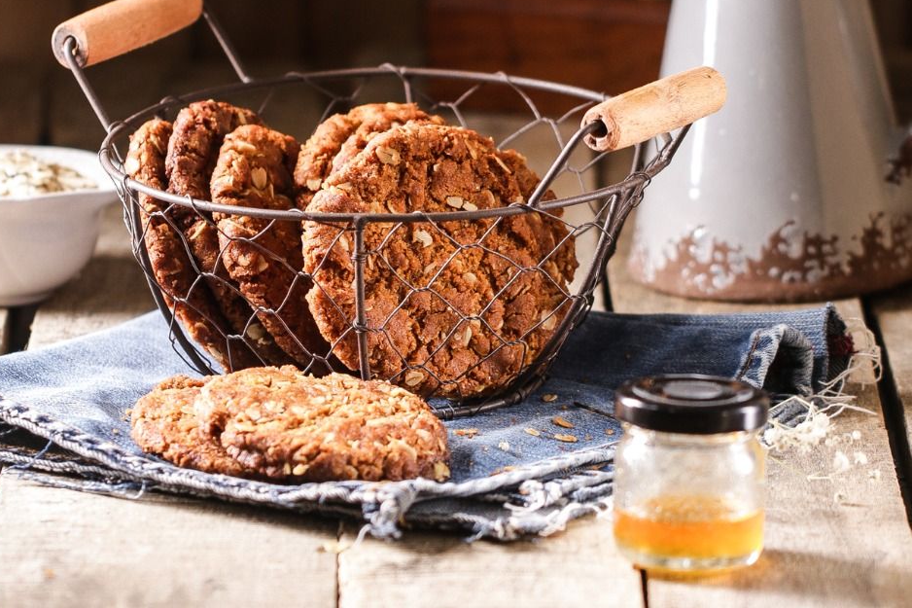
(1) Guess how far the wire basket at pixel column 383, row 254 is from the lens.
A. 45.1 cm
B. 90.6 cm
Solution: B.
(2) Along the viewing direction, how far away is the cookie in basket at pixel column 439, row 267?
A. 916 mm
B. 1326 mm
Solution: A.
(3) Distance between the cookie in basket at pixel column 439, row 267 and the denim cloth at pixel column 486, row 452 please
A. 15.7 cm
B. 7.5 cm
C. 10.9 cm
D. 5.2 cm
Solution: B.
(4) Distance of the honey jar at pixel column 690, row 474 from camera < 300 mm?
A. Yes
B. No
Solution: B.
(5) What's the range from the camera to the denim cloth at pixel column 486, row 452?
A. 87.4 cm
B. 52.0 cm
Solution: A.
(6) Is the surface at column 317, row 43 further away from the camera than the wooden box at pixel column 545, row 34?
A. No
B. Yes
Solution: B.
